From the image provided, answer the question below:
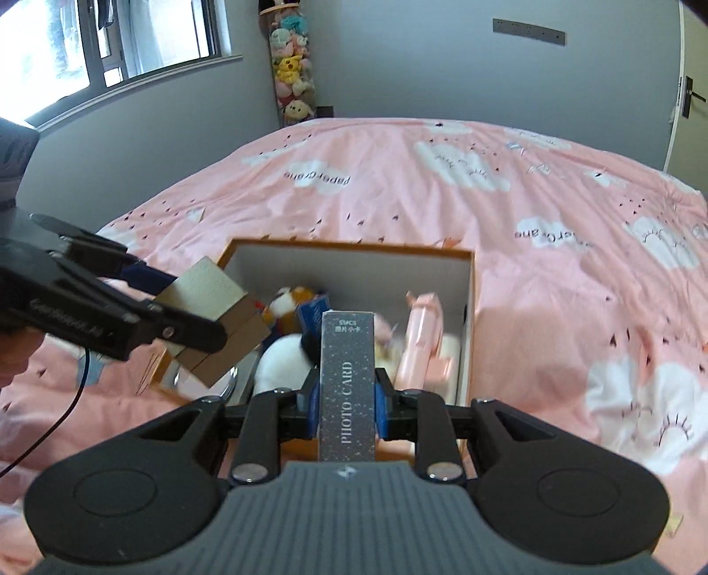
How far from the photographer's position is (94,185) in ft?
3.624

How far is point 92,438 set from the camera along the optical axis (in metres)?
0.272

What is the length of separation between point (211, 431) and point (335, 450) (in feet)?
0.170

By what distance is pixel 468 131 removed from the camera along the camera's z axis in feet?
3.039

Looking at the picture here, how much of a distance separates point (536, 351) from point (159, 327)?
1.060ft

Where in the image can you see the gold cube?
(206, 291)

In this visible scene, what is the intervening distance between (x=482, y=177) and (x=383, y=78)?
4.951 ft

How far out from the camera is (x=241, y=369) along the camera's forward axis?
0.324 metres

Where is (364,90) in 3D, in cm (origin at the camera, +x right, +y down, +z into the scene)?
(10.7, -133.9, 183.4)

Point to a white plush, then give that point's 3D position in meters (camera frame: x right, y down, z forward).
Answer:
(283, 362), at (-0.061, 0.061, 0.307)

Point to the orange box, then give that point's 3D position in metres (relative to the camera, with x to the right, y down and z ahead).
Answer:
(354, 247), at (0.007, -0.055, 0.359)

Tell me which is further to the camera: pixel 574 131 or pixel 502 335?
pixel 574 131

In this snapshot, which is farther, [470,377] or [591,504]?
[470,377]

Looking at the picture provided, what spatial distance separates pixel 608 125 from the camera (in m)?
1.249

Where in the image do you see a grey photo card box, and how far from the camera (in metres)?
(348, 385), 0.123 metres

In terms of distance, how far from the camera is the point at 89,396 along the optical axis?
0.993 feet

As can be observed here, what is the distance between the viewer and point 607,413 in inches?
8.92

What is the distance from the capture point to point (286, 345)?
31.8 cm

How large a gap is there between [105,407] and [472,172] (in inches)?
32.21

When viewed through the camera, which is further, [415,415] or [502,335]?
[502,335]

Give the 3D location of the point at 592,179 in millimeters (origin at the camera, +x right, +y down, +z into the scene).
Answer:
(713, -347, 728)

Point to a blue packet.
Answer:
(314,312)
